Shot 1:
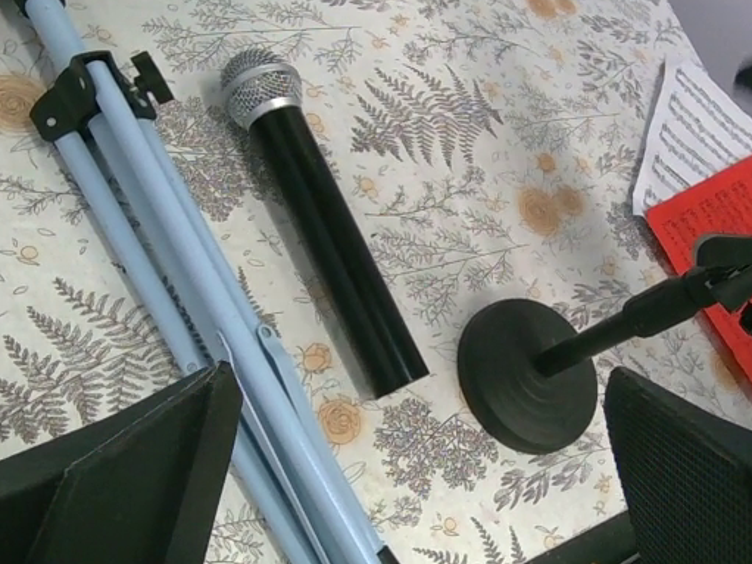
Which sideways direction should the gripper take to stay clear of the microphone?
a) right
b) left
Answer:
a)
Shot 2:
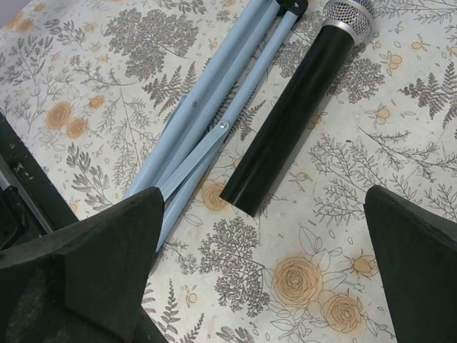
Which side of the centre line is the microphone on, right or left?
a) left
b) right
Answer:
b)
